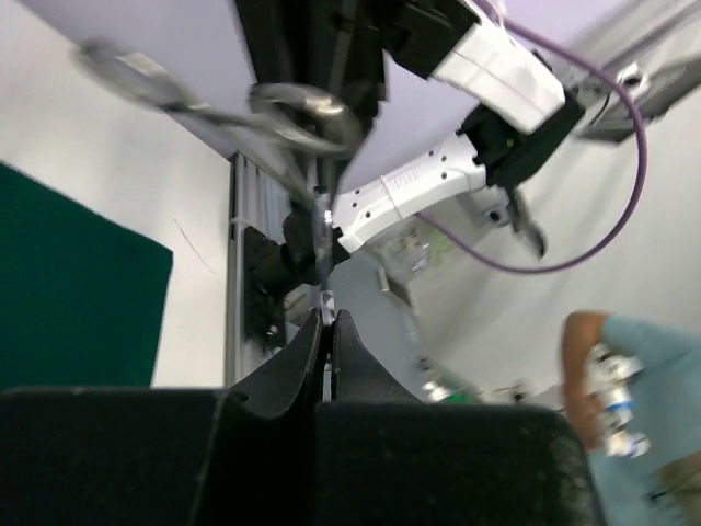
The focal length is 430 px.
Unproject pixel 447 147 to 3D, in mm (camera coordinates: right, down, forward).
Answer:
(119, -143, 516)

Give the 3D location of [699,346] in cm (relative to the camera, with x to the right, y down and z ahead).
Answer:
(70.2, 16.2, 84.9)

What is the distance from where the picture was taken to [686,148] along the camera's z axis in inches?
42.46

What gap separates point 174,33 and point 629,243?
132.8 cm

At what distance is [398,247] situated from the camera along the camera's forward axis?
1095 mm

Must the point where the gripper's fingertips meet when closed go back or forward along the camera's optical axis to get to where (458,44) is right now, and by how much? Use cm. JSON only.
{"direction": "forward", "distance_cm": 17.3}

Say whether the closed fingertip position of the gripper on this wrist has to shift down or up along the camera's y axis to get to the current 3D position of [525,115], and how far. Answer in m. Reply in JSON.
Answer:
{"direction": "up", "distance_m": 0.170}

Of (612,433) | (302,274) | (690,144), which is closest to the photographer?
(302,274)

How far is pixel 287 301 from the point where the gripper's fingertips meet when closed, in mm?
489

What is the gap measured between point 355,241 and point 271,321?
159 millimetres

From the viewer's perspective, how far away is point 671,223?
1246 mm

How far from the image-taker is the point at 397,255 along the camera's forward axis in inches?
43.18

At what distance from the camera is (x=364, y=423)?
0.106 feet

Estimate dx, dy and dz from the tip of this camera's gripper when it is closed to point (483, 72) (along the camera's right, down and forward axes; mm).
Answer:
(122, -183, 217)

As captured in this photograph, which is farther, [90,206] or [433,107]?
[433,107]

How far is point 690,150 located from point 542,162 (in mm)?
896

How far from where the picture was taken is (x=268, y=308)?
587mm

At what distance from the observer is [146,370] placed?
0.397m

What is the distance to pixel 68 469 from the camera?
0.099ft

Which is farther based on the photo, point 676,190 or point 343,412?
point 676,190

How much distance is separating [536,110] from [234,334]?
414mm

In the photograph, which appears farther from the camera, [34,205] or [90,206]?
[90,206]

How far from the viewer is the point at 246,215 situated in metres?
0.684

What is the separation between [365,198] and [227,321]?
0.747 feet

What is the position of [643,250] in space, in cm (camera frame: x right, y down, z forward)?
(91.2, -4.8, 131.4)

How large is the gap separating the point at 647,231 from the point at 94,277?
1427mm

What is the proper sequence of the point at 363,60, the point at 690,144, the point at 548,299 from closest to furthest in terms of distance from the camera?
the point at 363,60 < the point at 690,144 < the point at 548,299
